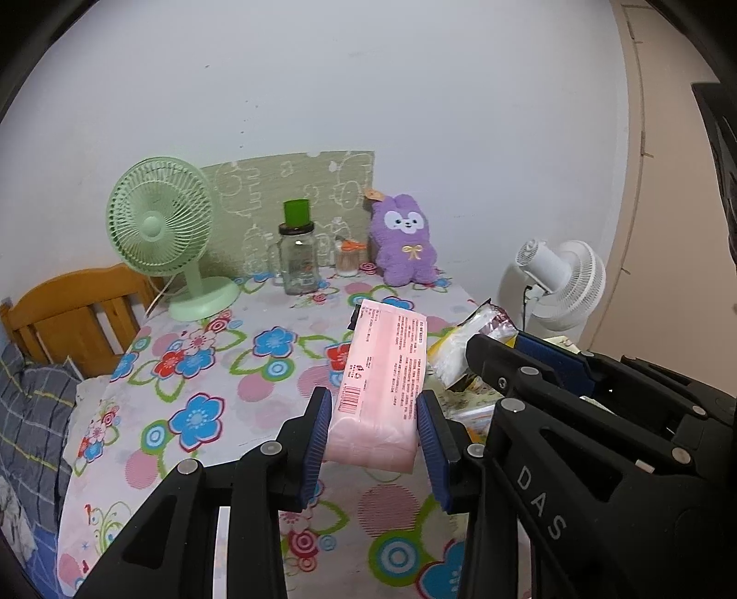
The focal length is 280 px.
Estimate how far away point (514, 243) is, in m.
0.794
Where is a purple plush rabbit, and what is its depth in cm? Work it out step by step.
Pixel: (400, 229)
Edges: (378, 246), (429, 235)
Size in the image = √((429 - 378)² + (246 - 235)²) = 52 px
Physical size ≈ 11.6 cm
Distance = focal length × physical size / size in the image = 280 × 11.6 / 52 = 62.5 cm
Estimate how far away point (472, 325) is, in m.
0.139
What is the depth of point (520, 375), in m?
0.082
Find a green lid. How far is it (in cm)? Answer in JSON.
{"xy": [295, 208], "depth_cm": 48.3}
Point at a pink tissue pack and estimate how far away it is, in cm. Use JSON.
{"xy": [372, 431], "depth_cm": 11.1}
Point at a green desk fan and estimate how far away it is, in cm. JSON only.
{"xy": [160, 204], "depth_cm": 31.9}
